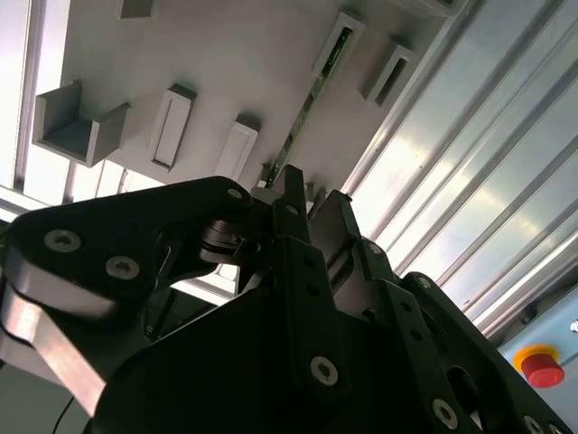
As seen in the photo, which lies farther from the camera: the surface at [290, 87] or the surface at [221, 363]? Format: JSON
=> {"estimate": "surface at [290, 87]"}
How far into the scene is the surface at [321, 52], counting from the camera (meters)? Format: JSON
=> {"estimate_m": 0.205}
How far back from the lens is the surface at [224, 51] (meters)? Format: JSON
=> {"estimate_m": 0.221}
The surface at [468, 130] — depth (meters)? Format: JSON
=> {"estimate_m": 0.247}
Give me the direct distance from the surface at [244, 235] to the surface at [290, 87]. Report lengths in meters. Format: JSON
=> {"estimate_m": 0.149}
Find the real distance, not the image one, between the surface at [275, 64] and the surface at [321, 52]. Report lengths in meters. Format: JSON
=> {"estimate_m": 0.033}
